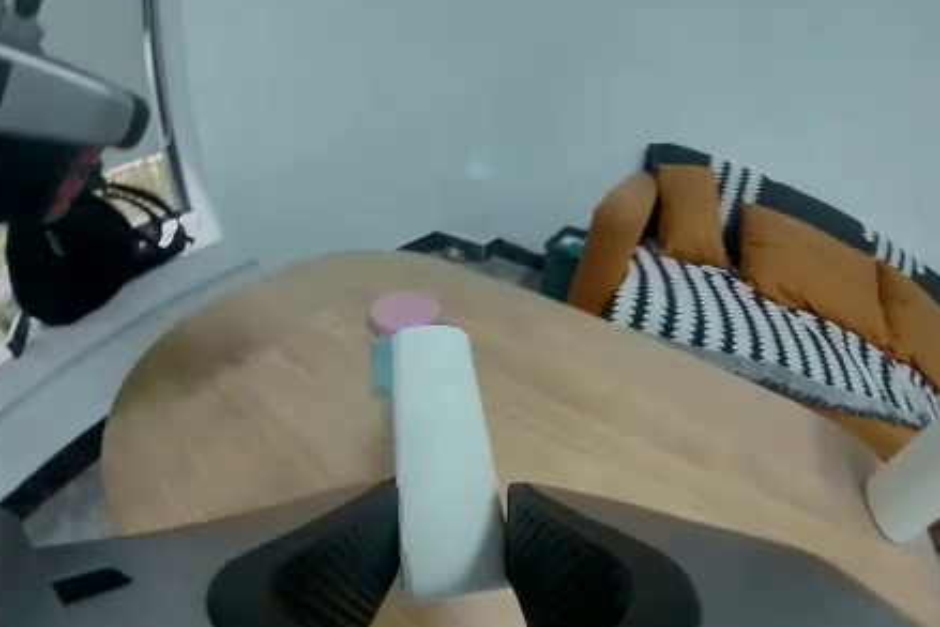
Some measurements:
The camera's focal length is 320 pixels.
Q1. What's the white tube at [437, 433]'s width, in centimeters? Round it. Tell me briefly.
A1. The real width of the white tube at [437, 433] is roughly 3 centimeters.

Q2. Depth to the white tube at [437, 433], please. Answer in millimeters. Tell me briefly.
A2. Relative to the camera, the white tube at [437, 433] sits at a depth of 111 millimeters.

